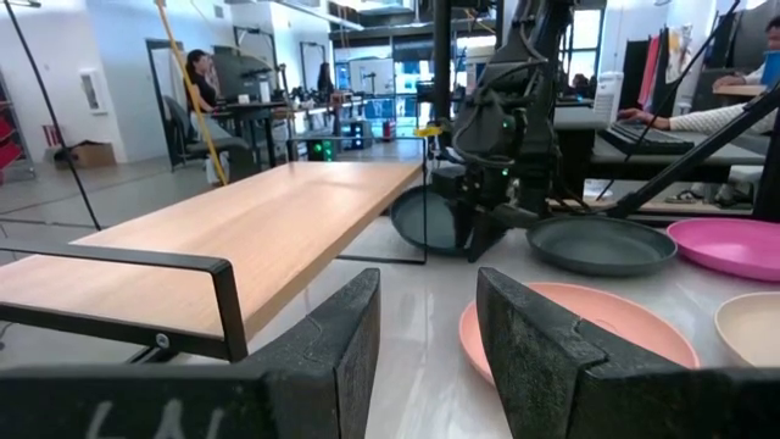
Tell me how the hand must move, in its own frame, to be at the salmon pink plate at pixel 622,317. Right by 0.213 m, then down by 0.162 m, then forward by 0.233 m.
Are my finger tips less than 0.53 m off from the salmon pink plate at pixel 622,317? Yep.
